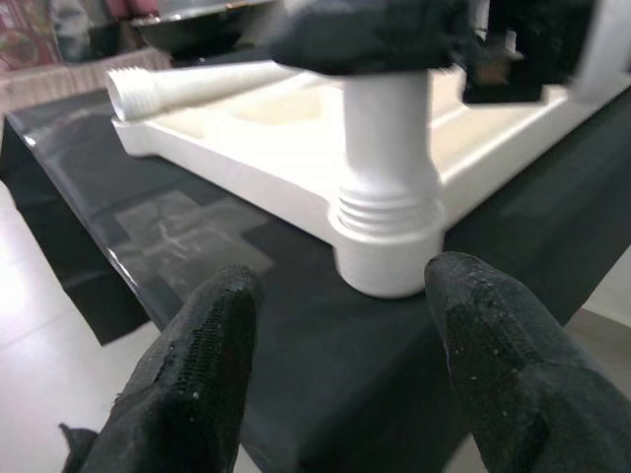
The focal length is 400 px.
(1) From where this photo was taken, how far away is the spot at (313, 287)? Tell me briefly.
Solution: Roughly 0.197 metres.
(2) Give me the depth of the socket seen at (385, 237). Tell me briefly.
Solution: About 0.167 metres from the camera.
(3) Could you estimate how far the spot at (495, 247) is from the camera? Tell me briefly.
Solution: The depth is 0.202 metres.
